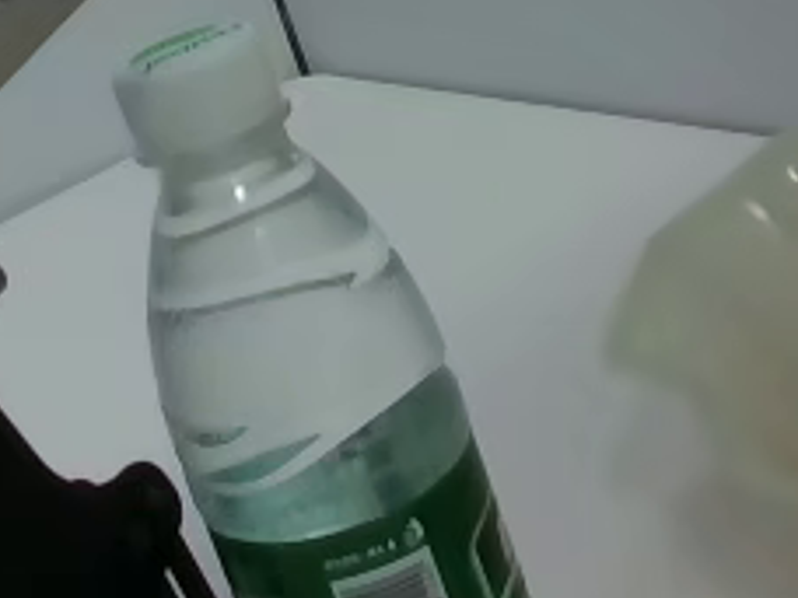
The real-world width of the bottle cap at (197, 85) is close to 3.2 cm.
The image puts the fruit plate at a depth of 55.2 cm.
